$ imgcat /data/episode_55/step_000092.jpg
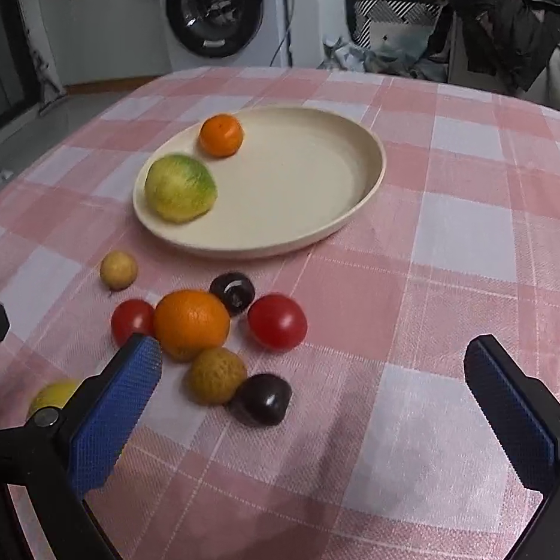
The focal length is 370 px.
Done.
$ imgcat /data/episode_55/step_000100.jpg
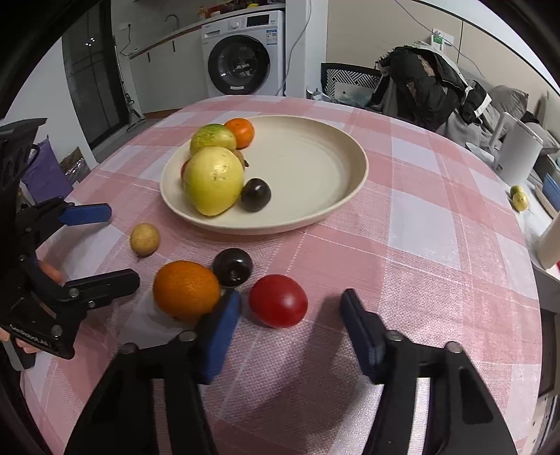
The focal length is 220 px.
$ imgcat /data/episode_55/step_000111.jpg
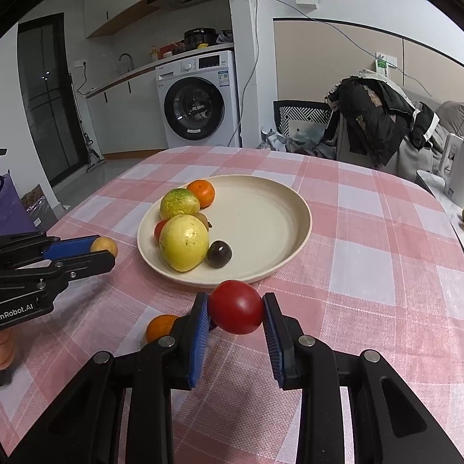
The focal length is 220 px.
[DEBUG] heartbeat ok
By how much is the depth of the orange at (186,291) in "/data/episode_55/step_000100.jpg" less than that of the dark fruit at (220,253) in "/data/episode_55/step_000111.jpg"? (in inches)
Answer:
4.6 inches.
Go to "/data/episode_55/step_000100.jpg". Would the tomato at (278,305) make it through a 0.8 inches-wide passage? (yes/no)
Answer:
No.
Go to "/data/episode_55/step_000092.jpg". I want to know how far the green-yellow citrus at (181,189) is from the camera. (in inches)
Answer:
Around 9.6 inches.
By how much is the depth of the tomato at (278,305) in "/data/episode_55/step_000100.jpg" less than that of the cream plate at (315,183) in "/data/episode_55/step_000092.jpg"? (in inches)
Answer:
7.5 inches.
